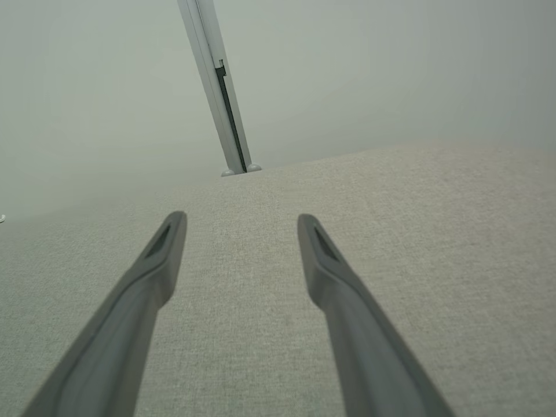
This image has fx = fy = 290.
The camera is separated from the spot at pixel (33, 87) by 60.3 centimetres.
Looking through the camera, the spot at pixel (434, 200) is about 29.7 centimetres away.
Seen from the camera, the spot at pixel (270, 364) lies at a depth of 18.4 centimetres.
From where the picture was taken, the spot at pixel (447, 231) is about 25.8 centimetres away.
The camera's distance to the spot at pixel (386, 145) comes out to 70.8 centimetres.
